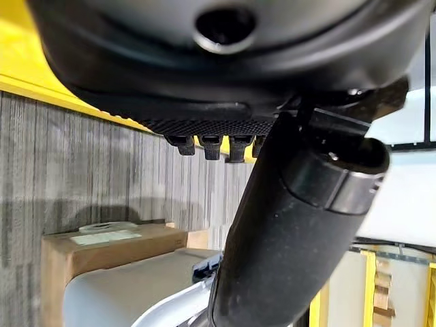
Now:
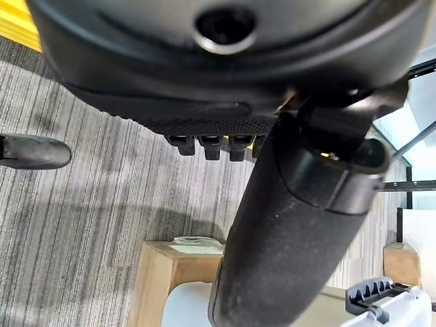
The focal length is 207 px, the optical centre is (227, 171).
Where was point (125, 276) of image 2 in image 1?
[27, 273]
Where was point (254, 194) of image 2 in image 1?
on the gripper
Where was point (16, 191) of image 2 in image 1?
out of view
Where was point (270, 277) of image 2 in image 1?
moved
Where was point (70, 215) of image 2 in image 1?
out of view
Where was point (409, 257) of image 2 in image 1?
hidden
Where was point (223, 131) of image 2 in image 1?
on the gripper
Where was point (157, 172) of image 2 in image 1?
[44, 163]
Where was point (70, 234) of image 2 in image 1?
out of view
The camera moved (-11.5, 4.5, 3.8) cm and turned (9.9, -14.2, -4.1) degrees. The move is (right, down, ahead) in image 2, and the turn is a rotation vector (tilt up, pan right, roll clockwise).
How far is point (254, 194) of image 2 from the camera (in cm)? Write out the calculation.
Same point in image 1: it moves with the camera, so can't triangulate
Depth: about 7.2 cm
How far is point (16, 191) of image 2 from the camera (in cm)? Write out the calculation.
Same point in image 1: out of view, so can't triangulate
Depth: about 39.9 cm
